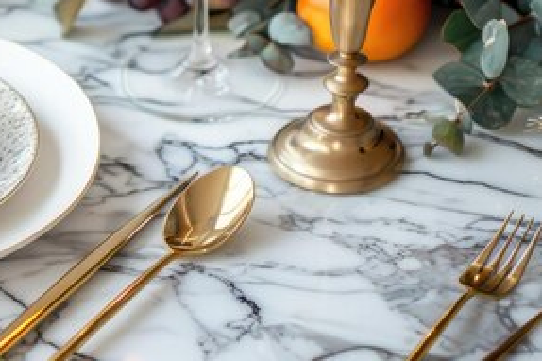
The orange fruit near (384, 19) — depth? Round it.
1.3 meters

